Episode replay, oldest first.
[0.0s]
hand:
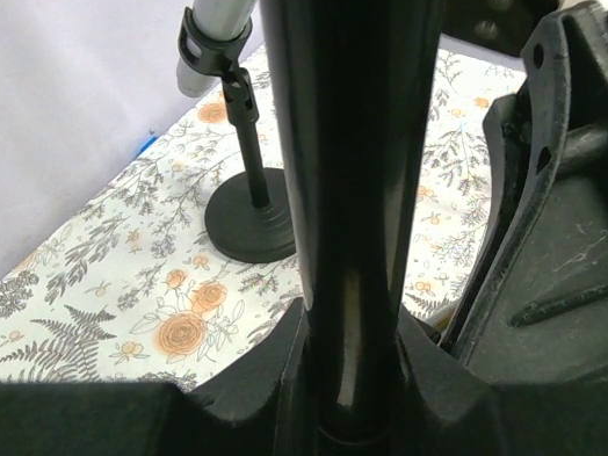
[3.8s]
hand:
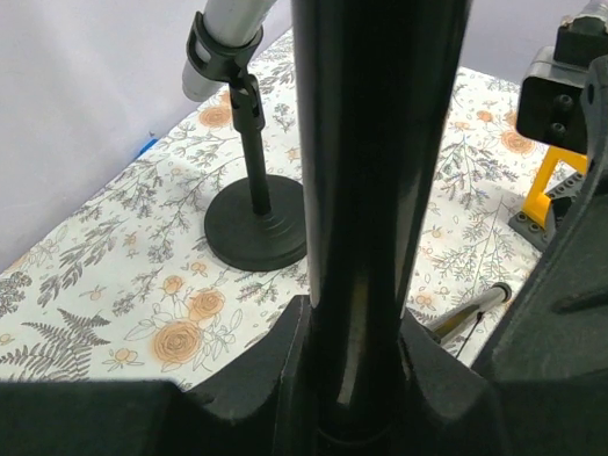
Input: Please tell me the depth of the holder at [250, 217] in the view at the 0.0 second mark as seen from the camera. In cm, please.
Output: Approximately 48.4 centimetres
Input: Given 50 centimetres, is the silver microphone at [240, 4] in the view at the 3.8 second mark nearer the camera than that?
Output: Yes
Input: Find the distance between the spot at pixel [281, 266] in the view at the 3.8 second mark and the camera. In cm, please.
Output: Approximately 46.3 centimetres
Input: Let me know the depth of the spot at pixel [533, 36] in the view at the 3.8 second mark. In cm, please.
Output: Approximately 64.9 centimetres
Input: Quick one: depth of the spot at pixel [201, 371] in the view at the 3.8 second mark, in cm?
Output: Approximately 40.6 centimetres
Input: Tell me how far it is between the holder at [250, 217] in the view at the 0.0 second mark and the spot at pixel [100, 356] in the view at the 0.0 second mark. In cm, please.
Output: Approximately 17.3 centimetres
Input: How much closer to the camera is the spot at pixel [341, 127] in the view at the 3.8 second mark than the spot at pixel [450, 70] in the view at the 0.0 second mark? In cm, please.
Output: 57.7 centimetres
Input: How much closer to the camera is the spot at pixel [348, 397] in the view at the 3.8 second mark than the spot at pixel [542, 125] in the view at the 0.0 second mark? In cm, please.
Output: 3.0 centimetres
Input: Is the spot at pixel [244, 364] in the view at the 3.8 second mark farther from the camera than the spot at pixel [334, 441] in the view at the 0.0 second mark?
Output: No
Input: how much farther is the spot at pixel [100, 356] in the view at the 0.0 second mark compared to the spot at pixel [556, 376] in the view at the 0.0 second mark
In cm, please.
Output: Approximately 30.5 centimetres
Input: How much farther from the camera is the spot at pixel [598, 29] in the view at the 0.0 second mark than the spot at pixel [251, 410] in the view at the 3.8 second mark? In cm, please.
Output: 6.4 centimetres
